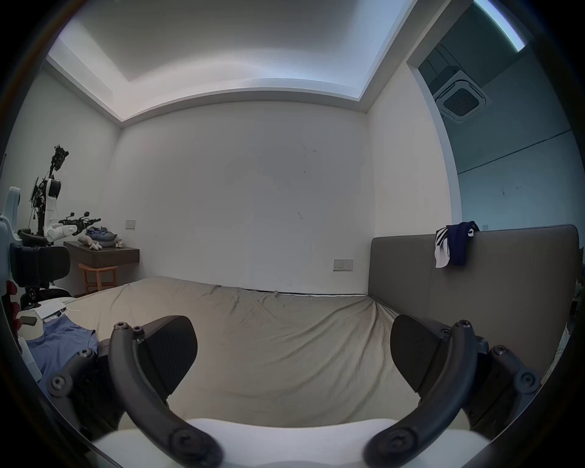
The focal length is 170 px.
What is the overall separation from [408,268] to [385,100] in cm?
143.6

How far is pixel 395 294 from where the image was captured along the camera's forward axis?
3.149ft

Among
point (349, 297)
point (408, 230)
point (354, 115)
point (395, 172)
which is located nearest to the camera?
point (408, 230)

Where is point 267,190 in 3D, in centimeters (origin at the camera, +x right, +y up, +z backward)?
(-20.9, 36.6, -141.4)

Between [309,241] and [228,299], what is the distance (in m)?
0.778

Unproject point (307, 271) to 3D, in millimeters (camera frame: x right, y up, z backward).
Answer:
(125, -309, -1407)

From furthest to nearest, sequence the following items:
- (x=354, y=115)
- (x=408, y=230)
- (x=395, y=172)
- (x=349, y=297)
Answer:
(x=354, y=115)
(x=349, y=297)
(x=395, y=172)
(x=408, y=230)

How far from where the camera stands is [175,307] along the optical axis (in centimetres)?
79.6

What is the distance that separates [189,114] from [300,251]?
1911mm

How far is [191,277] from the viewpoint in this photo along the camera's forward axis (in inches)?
53.23

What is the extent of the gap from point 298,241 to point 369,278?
698 mm

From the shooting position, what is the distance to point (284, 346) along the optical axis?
0.613 metres

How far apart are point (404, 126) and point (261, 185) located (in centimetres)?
124.4

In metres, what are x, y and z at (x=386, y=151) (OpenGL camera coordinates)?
(0.795, 0.698, -1.217)

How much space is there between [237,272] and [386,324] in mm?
1158

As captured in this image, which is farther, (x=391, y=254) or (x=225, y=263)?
(x=225, y=263)

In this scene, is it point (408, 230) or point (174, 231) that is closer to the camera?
point (408, 230)

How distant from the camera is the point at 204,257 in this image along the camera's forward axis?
1.365 meters

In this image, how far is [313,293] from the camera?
4.608 ft

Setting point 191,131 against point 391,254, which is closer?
point 391,254

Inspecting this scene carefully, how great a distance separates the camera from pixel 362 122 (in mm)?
1487

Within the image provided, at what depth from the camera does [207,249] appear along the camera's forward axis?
136.9 cm

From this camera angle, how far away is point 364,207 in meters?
1.452
